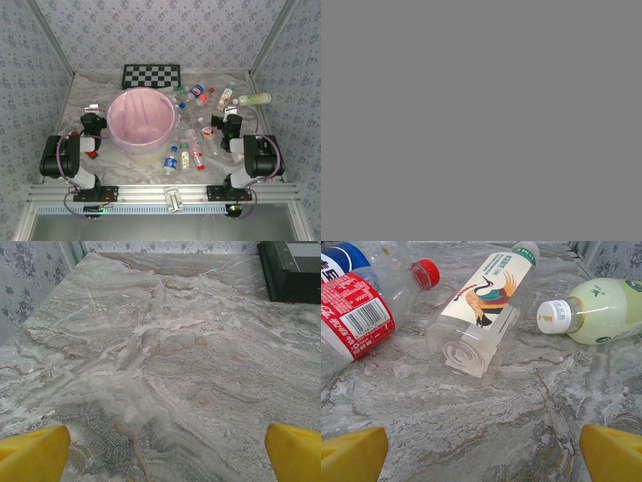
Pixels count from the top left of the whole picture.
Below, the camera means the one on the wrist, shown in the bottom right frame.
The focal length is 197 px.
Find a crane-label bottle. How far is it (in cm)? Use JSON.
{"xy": [481, 316], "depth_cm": 13.8}
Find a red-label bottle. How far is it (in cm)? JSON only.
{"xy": [355, 316], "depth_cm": 15.1}
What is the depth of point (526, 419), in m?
0.158
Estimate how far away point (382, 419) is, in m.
0.151
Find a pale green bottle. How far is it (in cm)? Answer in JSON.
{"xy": [602, 311], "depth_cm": 17.0}
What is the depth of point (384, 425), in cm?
14.9
